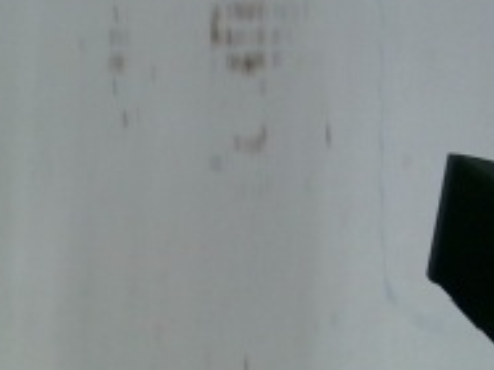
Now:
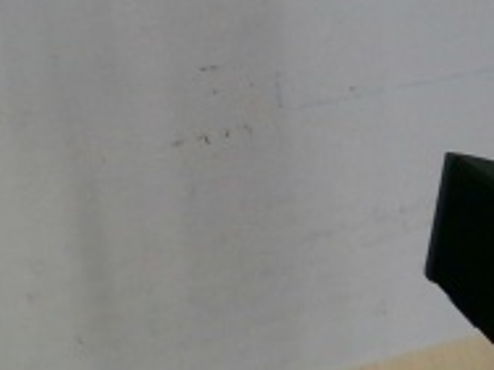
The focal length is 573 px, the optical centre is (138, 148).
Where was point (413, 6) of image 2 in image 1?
out of view
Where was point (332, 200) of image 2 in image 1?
out of view
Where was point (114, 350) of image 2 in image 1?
out of view
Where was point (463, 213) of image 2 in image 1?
on the gripper
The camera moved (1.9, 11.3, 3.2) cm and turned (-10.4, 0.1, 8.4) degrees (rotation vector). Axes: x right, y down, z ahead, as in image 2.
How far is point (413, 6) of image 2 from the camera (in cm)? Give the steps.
Match in image 1: out of view, so can't triangulate
Depth ~ 23.3 cm
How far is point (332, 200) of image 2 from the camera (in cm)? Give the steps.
Match in image 1: out of view, so can't triangulate
Depth ~ 23.8 cm
